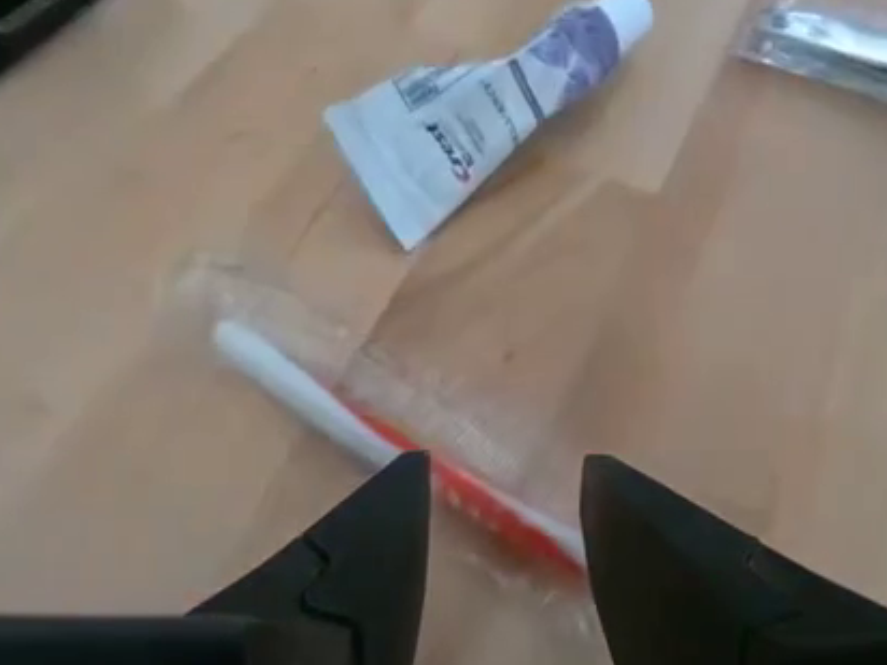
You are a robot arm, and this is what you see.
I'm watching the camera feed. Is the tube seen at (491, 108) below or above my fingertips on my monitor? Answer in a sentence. The tube seen at (491, 108) appears above the fingertips in the picture.
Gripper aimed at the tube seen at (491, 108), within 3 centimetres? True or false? False.
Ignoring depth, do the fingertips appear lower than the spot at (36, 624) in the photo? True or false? False.
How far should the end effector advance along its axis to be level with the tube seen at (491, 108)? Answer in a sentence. The gripper's remaining advance to be level with the tube seen at (491, 108) is 8.9 centimetres.
